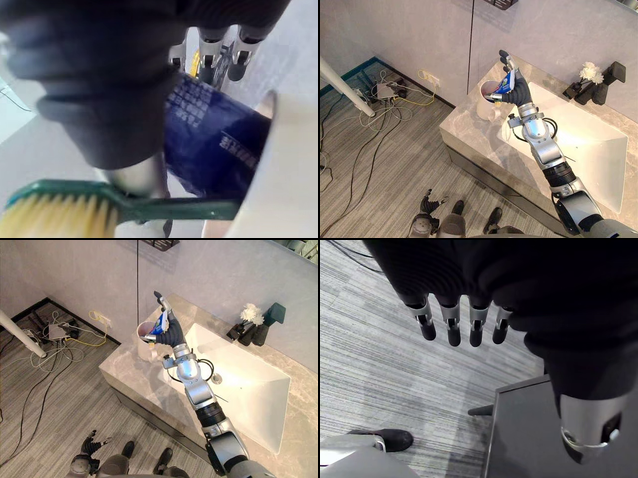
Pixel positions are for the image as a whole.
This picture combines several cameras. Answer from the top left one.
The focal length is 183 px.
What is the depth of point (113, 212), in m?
0.07
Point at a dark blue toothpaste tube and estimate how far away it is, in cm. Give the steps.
Position in the image: (213, 136)
Endpoints: (185, 190), (230, 98)
Apparent size = √((230 - 185)² + (190 - 98)²) = 102 px
Real size ≈ 5.6 cm
Distance from the camera = focal length · real size / apparent size = 183 · 5.6 / 102 = 10.0 cm
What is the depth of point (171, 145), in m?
0.10
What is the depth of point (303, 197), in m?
0.06
